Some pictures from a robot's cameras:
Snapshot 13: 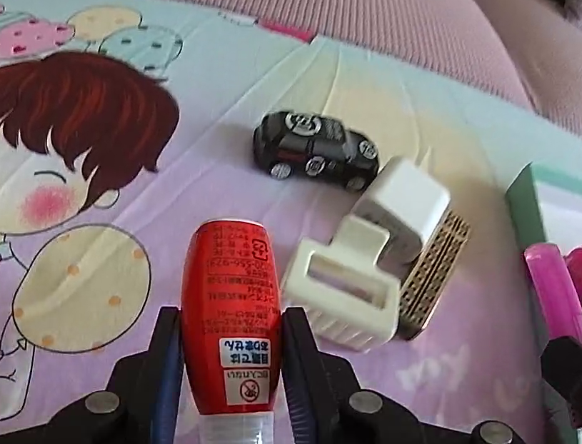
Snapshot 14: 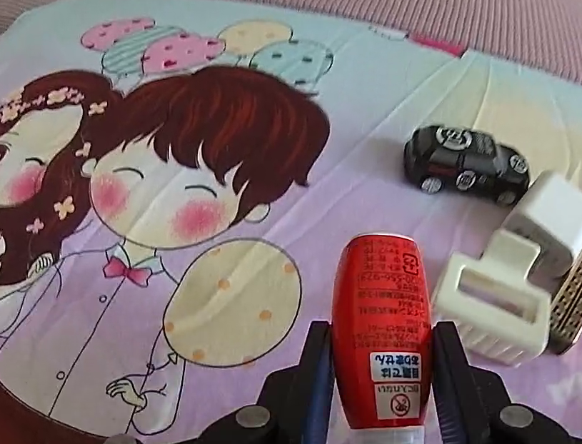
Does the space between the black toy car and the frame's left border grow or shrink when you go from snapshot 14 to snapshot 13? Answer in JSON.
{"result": "shrink"}
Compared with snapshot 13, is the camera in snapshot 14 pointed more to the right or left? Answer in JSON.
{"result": "left"}
